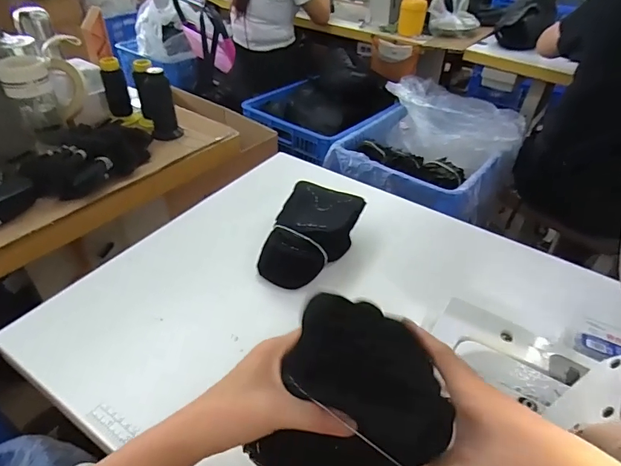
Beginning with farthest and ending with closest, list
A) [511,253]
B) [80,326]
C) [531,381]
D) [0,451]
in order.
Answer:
[511,253], [0,451], [80,326], [531,381]

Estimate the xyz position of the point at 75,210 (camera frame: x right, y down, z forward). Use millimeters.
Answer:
(-355, -33, 623)

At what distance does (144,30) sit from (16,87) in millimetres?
1302

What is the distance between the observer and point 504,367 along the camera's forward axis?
43.5 cm

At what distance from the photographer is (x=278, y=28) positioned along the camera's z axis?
1.609 meters

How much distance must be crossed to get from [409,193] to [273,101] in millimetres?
619

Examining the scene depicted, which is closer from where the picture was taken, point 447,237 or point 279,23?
point 447,237

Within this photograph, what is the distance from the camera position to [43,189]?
610 millimetres

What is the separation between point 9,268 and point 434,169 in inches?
39.57

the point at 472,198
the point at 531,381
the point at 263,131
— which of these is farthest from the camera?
the point at 263,131

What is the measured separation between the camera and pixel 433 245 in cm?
70.6

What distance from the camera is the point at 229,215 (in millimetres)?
603

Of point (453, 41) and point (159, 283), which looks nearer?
point (159, 283)

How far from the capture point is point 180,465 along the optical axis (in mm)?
287

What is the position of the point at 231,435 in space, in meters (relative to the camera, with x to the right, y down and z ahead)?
(-0.054, 0.139, 0.284)

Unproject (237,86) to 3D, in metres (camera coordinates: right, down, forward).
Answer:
(-0.275, -0.551, 1.544)

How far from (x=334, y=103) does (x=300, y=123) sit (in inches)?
7.19

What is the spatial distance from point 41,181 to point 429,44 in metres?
1.417

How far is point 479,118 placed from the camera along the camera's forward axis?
4.696 feet

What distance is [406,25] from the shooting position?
1583 millimetres

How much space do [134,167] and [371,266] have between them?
1.378 ft

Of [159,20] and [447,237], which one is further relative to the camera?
[159,20]

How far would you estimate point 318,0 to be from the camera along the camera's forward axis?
1.568 m
